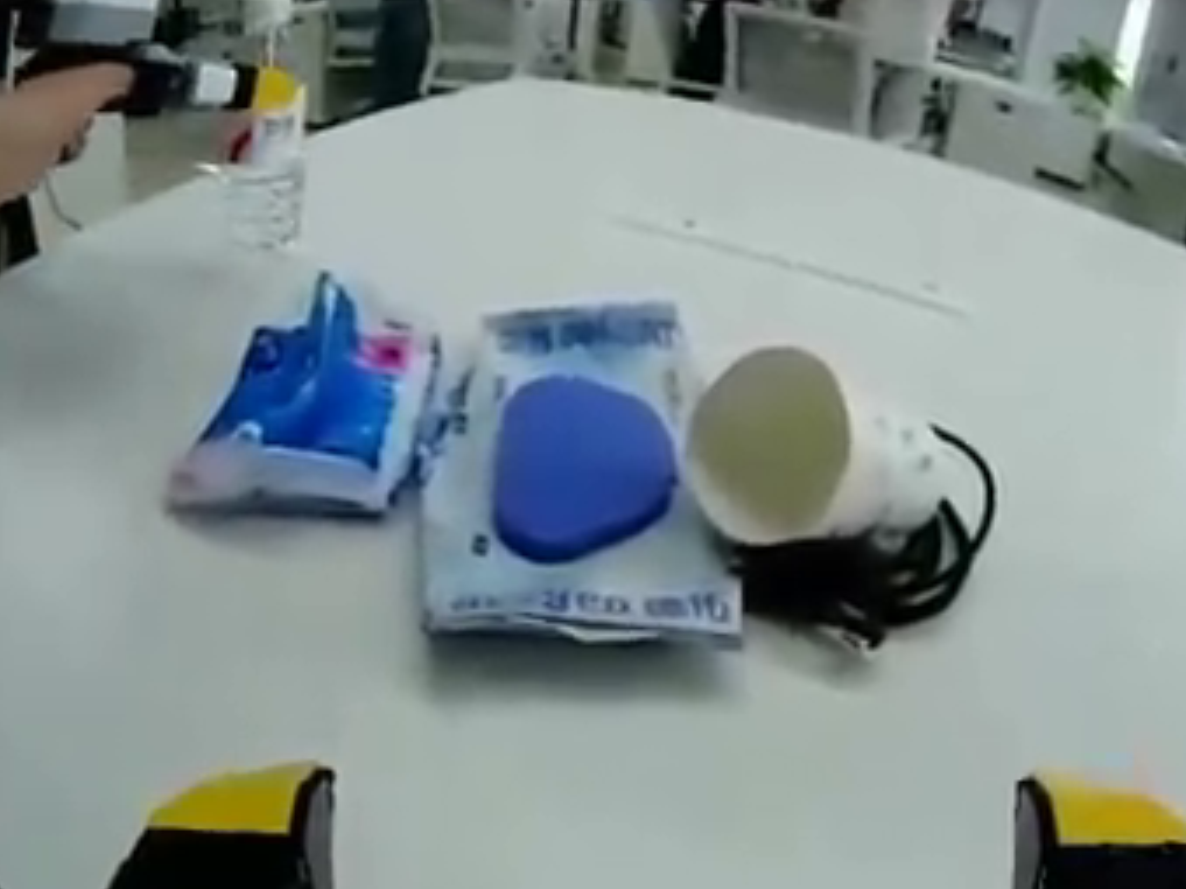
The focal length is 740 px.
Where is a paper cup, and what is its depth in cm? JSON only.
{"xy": [795, 460], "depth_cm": 23.9}
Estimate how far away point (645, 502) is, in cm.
28.3
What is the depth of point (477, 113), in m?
0.872
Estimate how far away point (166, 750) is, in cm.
18.0
